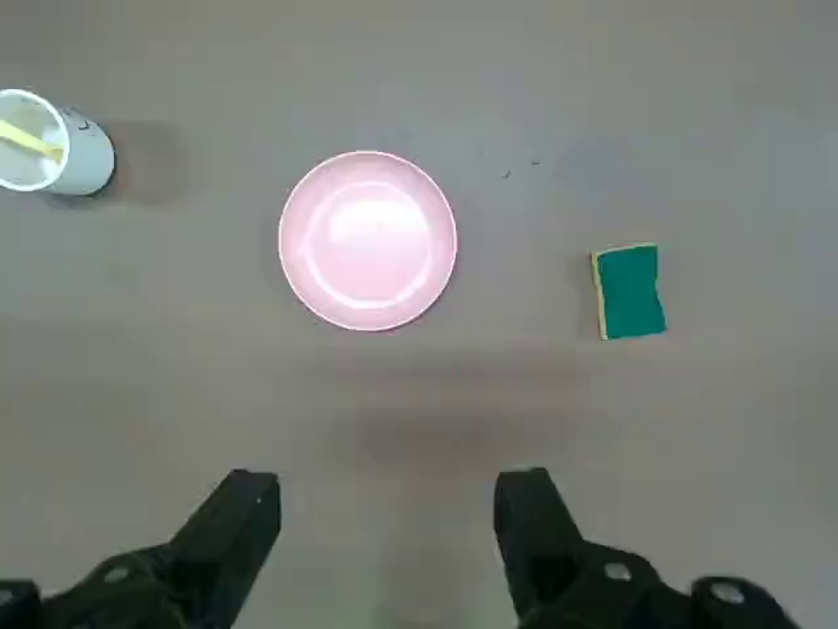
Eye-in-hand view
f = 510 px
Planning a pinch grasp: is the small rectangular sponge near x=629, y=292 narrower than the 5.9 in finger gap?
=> yes
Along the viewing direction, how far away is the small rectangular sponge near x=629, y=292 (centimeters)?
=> 56.8
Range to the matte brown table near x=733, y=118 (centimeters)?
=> 56.5
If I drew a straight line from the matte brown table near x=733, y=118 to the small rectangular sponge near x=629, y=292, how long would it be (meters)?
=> 0.229
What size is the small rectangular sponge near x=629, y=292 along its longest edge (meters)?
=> 0.103
